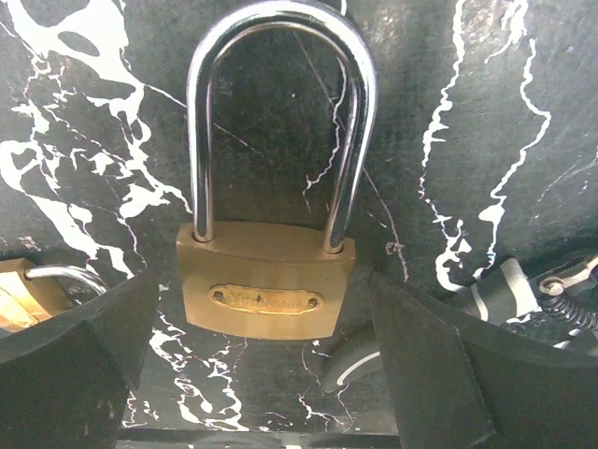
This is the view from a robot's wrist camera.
Question: After a horizontal flip of the picture, would the smaller brass padlock at [7, 289] sit further to the left or right than the large brass padlock at [263, 276]?
Answer: right

Question: Tap the large brass padlock at [263, 276] on its left side, camera view. Does the large brass padlock at [263, 276] end up farther or closer, relative to the smaller brass padlock at [7, 289]?
Answer: farther

